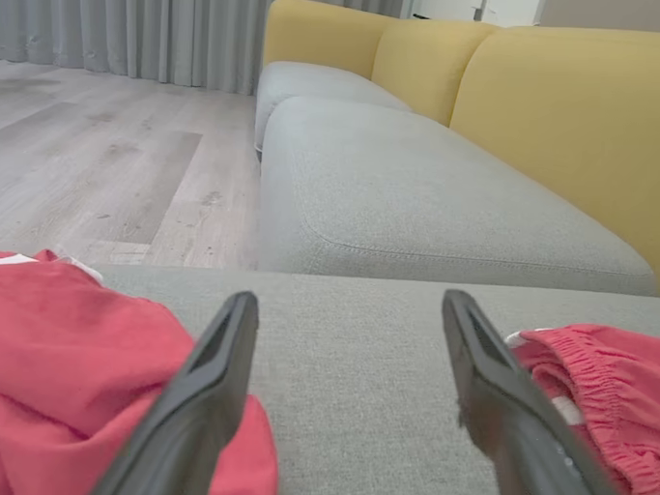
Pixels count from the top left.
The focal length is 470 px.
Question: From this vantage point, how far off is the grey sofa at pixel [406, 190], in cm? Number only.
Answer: 70.2

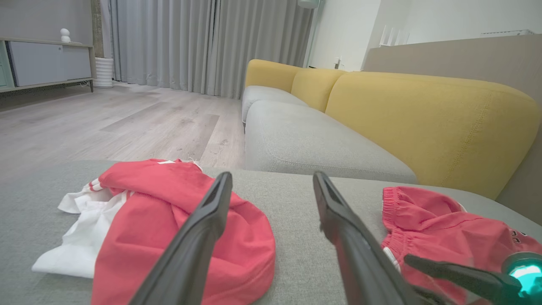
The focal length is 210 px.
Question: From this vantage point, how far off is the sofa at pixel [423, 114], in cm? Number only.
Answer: 77.6

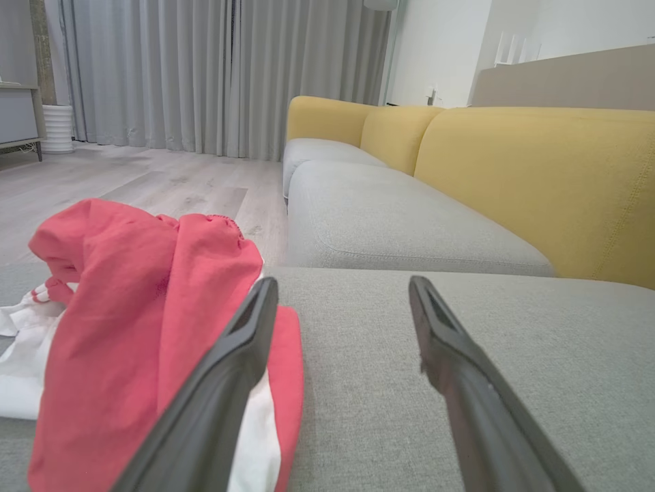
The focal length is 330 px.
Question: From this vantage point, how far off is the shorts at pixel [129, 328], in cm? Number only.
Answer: 17.9

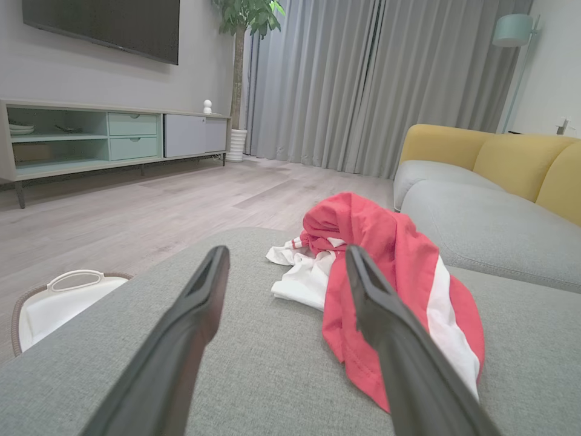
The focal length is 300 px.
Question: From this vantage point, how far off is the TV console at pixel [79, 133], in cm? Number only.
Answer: 170.9

